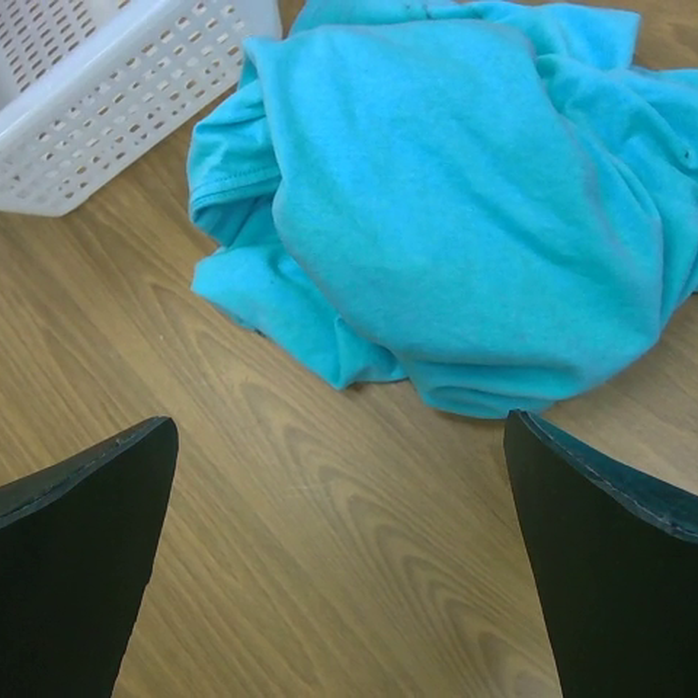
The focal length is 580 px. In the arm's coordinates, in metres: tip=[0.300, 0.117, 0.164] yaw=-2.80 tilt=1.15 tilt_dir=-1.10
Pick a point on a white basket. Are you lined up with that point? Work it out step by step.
White basket: pixel (25, 101)
Where the gripper would land if lowered vertically: (435, 461)
Offset right in the image ≈ -0.161 m
Offset up in the image ≈ 0.161 m
Image right, in the arm's axes = (cos(yaw), sin(yaw)) = (cos(-2.80), sin(-2.80)) = (-0.942, -0.335)
Image up, in the arm's axes = (-sin(yaw), cos(yaw)) = (0.335, -0.942)
Move = offset right × image right + offset up × image up = -0.161 × (-0.942, -0.335) + 0.161 × (0.335, -0.942) = (0.206, -0.098) m
Target = tip + move = (0.300, 0.117) + (0.206, -0.098) = (0.506, 0.019) m
Distance to move = √(0.206² + (-0.098)²) = 0.228 m
Lined up (within 0.02 m)? 0.228 ≥ 0.02, so no
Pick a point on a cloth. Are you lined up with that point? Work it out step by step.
Cloth: pixel (451, 197)
Where the gripper would land if lowered vertically: (435, 461)
Offset right in the image ≈ 0.025 m
Offset up in the image ≈ 0.096 m
Image right, in the arm's axes = (cos(yaw), sin(yaw)) = (cos(-2.80), sin(-2.80)) = (-0.942, -0.335)
Image up, in the arm's axes = (-sin(yaw), cos(yaw)) = (0.335, -0.942)
Move = offset right × image right + offset up × image up = 0.025 × (-0.942, -0.335) + 0.096 × (0.335, -0.942) = (0.009, -0.099) m
Target = tip + move = (0.300, 0.117) + (0.009, -0.099) = (0.309, 0.018) m
Distance to move = √(0.009² + (-0.099)²) = 0.099 m
Lined up (within 0.02 m)? 0.099 ≥ 0.02, so no
